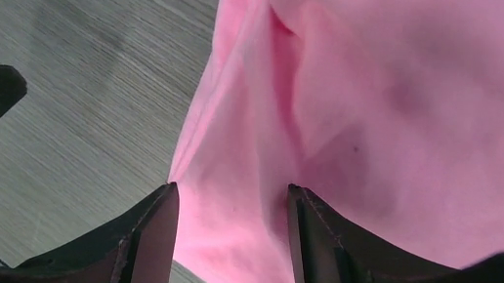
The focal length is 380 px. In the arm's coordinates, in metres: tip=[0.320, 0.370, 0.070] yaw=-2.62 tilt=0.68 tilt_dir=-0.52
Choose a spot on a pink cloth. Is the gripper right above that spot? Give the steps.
Pink cloth: at (376, 77)
Going straight down, the gripper lands at: (244, 183)
Gap right in the image ≈ 0.047 m
Gap up in the image ≈ 0.046 m
Image right, in the arm's axes = (cos(yaw), sin(yaw)) = (cos(-2.62), sin(-2.62)) = (-0.867, -0.498)
Image up, in the arm's axes = (-sin(yaw), cos(yaw)) = (0.498, -0.867)
Move = gap right * image right + gap up * image up = 0.047 * (-0.867, -0.498) + 0.046 * (0.498, -0.867) = (-0.018, -0.063) m
Target = tip + move = (0.320, 0.370) + (-0.018, -0.063) = (0.302, 0.307) m
Distance to move = sqrt((-0.018)^2 + (-0.063)^2) = 0.066 m
Lined up (within 0.02 m)? 0.066 >= 0.02, so no
